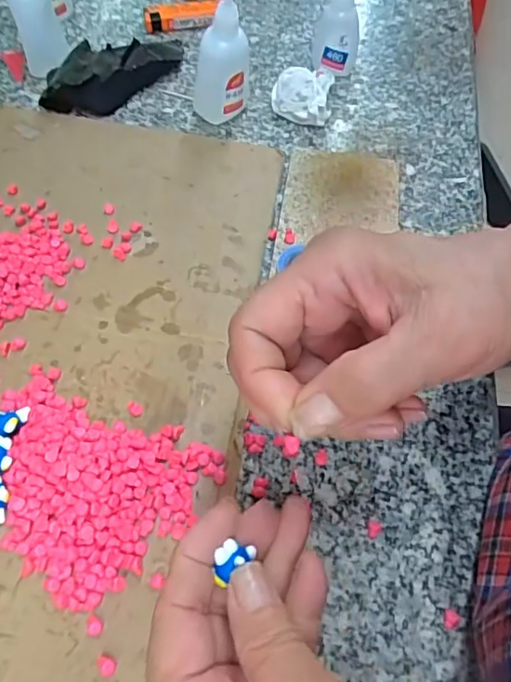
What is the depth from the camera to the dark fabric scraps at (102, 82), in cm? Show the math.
Edge pixels: (48, 74), (177, 69)
Actual size parallel to the image plane ≈ 10.0 cm
Size in pixels = √((177 - 48)² + (74 - 69)²) = 129 px
Focal length ≈ 530 px
Depth = focal length · actual size / size in pixels = 530 · 10.0 / 129 = 41.1 cm
